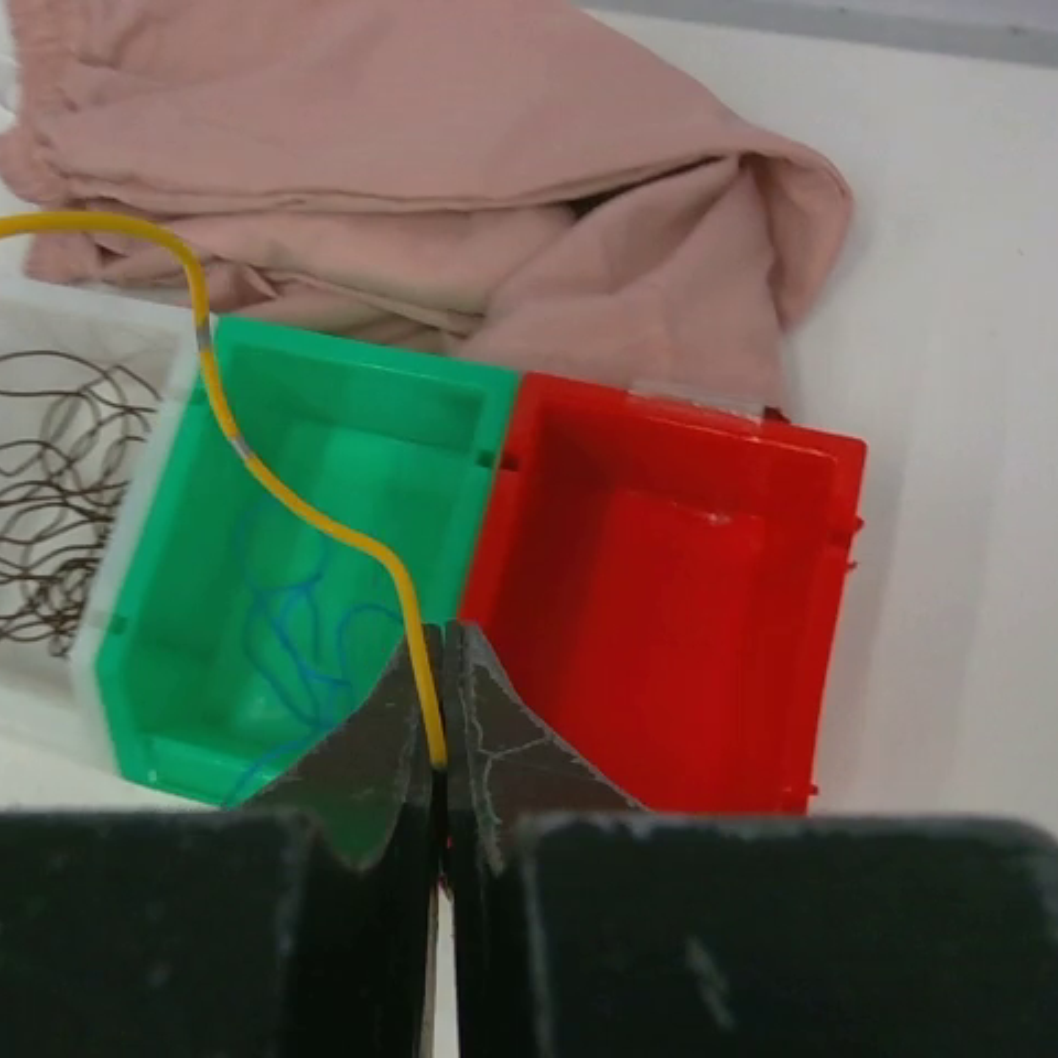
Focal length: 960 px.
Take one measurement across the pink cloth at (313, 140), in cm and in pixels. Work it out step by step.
True size ≈ 37.9 cm
Edge pixels: (22, 85), (841, 242)
Size in pixels = √((841 - 22)² + (242 - 85)²) = 834 px
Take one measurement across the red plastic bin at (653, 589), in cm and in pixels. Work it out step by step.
True size ≈ 11.7 cm
Edge pixels: (473, 565), (829, 639)
Size in pixels = √((829 - 473)² + (639 - 565)²) = 364 px
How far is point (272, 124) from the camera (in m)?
0.402
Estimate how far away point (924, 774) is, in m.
0.357
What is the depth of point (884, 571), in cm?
37.8
